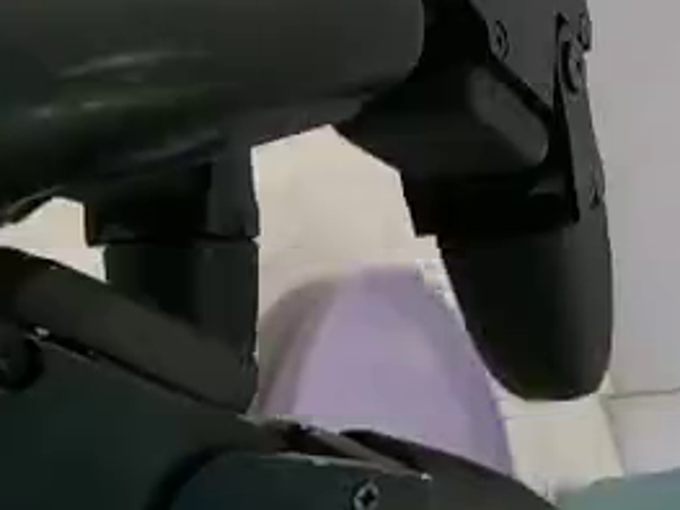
**Question:** Need to know how much deeper pixel x=598, y=14 is than pixel x=122, y=454. (Unit: millimetres) Digits only.
**Answer:** 494

**Question:** Determine whether pixel x=577, y=454 is located at a distance greater than 320 millimetres from the camera.
**Answer:** yes

**Question:** Can you estimate how far pixel x=386, y=314 is from pixel x=577, y=454 (millimetres)? Digits only.
**Answer:** 269

**Question:** What's the distance to pixel x=314, y=319 from the camera position (millimetres)? Digits only.
**Answer:** 348

